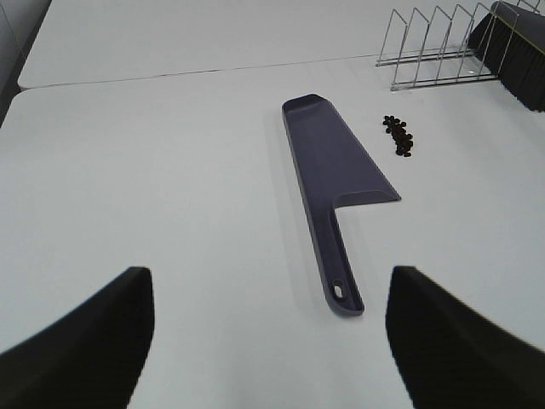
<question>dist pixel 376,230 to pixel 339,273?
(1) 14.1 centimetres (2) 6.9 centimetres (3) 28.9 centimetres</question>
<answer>(2)</answer>
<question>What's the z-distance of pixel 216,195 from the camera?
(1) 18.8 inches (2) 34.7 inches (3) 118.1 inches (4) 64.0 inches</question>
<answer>(1)</answer>
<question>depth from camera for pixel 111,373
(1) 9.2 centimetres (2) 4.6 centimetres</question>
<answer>(1)</answer>
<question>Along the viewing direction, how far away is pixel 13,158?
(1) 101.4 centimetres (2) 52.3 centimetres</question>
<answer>(2)</answer>
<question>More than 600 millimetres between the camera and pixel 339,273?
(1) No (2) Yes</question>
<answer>(1)</answer>
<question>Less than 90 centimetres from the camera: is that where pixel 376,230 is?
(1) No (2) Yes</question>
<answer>(2)</answer>
